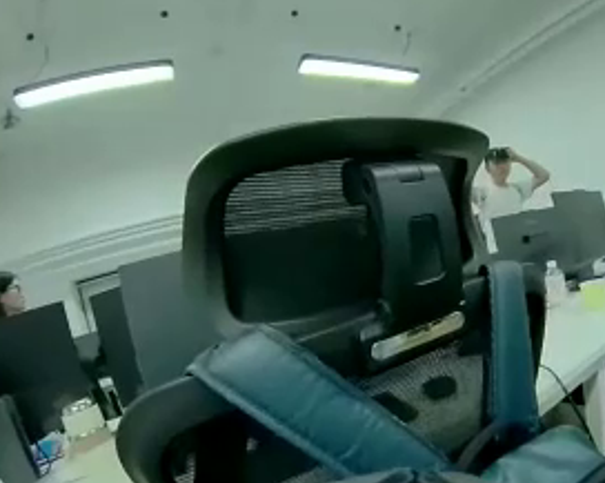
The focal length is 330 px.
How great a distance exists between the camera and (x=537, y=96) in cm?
252.6

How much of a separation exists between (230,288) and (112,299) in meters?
0.865

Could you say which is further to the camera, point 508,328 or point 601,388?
point 601,388

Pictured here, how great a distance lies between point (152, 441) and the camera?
0.769ft

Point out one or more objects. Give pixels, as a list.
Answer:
- ceiling lights (98, 87)

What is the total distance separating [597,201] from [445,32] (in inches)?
100.28

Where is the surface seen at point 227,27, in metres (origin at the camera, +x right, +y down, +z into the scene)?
(-0.672, -1.731, 2.716)

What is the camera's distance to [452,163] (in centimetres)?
30.4

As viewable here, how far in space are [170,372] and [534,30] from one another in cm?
347.1

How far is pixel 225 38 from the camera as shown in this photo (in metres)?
2.817

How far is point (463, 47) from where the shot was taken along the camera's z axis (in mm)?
3122

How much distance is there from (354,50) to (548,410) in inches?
136.99

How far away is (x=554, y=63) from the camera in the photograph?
7.573 ft

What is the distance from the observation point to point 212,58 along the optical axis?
2977mm

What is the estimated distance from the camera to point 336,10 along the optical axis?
2697 millimetres

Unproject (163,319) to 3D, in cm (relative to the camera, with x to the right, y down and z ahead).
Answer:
(-27.9, 14.4, 66.9)
